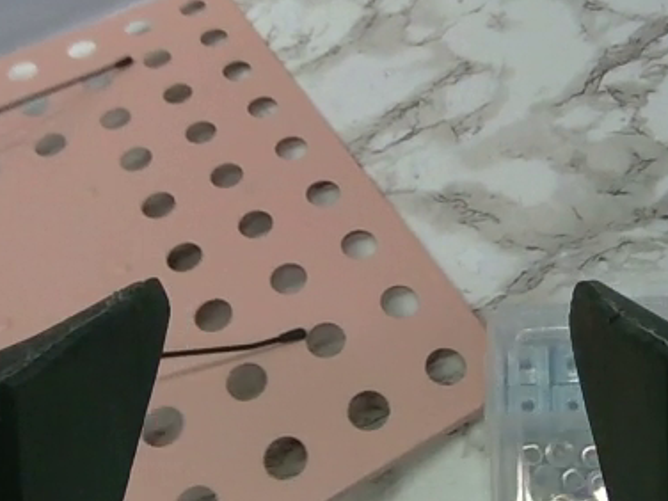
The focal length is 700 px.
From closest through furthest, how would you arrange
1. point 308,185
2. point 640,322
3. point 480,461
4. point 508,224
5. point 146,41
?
1. point 640,322
2. point 480,461
3. point 508,224
4. point 308,185
5. point 146,41

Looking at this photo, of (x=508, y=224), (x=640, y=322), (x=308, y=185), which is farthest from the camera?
(x=308, y=185)

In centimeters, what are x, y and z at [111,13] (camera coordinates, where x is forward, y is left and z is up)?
(57.8, 18.4, 19.6)

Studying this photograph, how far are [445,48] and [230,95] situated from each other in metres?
0.15

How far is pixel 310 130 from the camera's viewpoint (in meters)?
0.44

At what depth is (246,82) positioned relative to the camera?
0.47m

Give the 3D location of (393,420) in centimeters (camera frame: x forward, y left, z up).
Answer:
(32.9, -2.8, -7.9)

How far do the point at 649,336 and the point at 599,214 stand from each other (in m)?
0.27

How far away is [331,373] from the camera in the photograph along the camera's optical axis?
0.34m

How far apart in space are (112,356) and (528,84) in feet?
1.14

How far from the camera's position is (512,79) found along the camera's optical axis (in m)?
0.42

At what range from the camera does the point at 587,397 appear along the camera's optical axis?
0.14 meters

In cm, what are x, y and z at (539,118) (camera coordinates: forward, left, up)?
(39.9, -12.1, 7.8)

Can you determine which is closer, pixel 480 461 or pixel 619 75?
pixel 480 461

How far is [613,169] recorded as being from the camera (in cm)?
36.9

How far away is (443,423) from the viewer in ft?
1.07

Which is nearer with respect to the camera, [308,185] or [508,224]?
[508,224]

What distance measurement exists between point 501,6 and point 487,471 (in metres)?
0.29

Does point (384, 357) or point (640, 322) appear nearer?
point (640, 322)

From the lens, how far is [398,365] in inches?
13.57

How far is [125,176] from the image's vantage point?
432 millimetres

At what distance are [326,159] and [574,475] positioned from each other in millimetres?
228

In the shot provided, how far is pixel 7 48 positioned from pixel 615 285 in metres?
0.53
